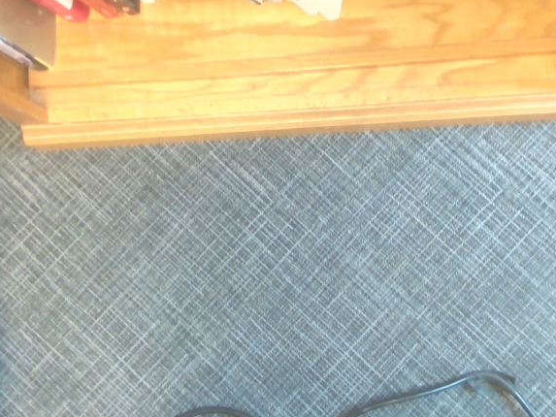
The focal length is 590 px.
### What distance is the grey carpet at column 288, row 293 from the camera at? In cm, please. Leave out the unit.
42.2

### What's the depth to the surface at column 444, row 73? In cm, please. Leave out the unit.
39.1

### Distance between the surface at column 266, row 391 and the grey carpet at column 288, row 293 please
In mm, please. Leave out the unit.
71

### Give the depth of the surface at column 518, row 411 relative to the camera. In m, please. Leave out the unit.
0.412

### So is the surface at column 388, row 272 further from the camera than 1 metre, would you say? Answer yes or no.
No.

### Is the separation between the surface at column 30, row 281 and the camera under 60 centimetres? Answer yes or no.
Yes.

